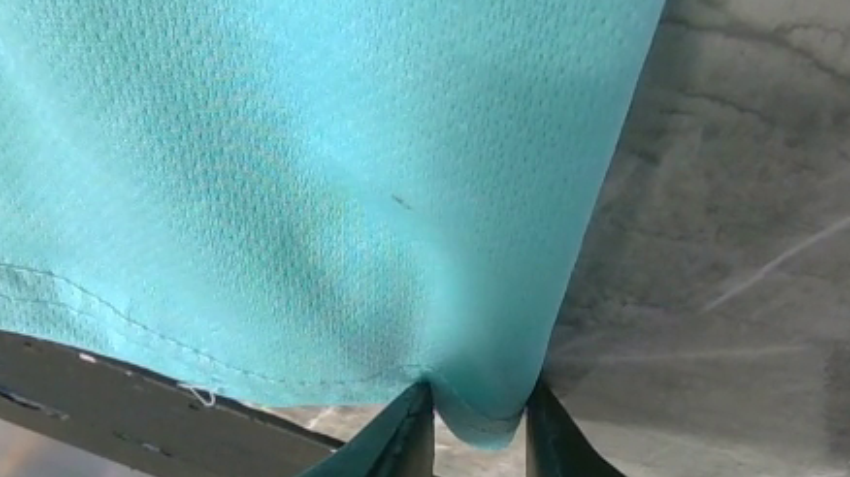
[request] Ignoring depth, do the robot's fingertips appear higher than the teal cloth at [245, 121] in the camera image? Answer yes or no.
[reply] No.
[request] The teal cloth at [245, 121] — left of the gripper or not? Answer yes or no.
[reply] Yes.
